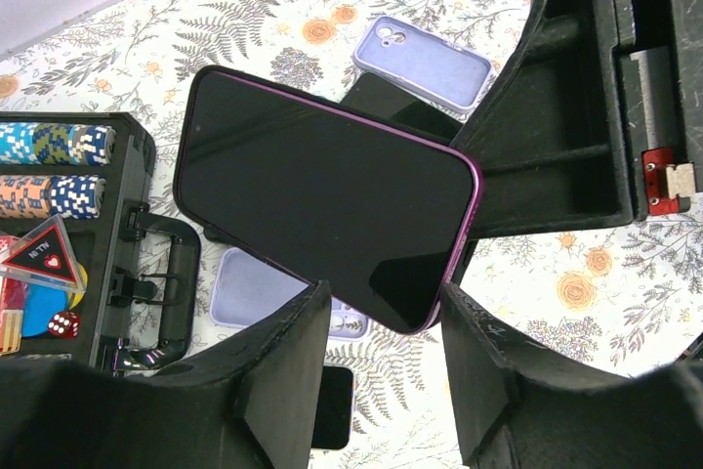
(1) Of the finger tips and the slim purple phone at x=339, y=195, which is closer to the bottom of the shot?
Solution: the finger tips
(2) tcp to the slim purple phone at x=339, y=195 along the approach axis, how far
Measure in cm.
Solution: 3.7 cm
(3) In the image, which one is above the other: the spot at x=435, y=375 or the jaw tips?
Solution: the jaw tips
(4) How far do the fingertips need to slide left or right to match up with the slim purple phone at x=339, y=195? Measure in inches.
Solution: 0.6 in to the left
